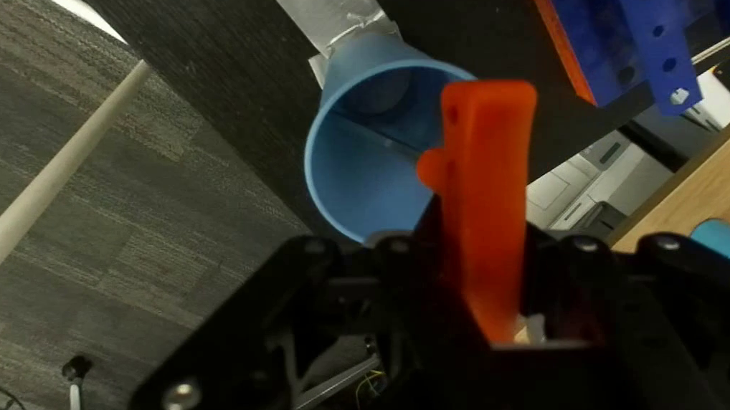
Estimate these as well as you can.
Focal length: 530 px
Quick one: depth of the surface at 675,165? Reply in plain English.

The surface at 675,165 sits about 1.21 metres away.

How far apart, point to point, are the surface at 609,207 and the surface at 339,383? Reply in plain English.

Best guess: 1.01 metres.

Let me know the depth of the surface at 42,299. Reply in plain English.

I'd say 1.59 metres.

how far away is the surface at 609,207 from the camera in this shot
Reply in plain English.

It's about 1.29 metres away.

From the camera's viewpoint, is the surface at 259,118 closer in than the surface at 39,272?

yes

